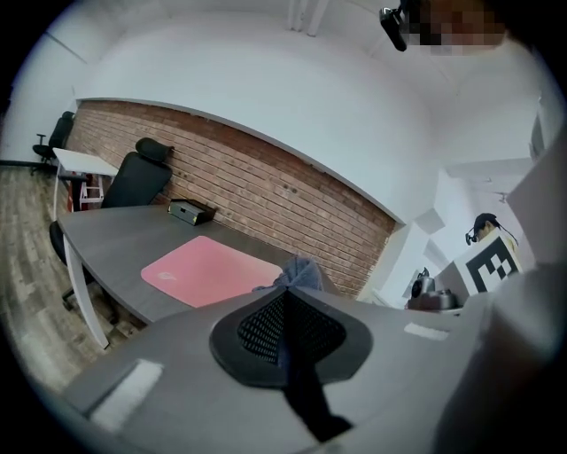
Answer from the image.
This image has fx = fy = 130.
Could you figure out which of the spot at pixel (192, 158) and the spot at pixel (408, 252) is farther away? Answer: The spot at pixel (408, 252) is farther.
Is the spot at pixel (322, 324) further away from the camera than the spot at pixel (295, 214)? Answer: No
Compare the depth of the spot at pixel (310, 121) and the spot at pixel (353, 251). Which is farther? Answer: I'd go with the spot at pixel (353, 251).
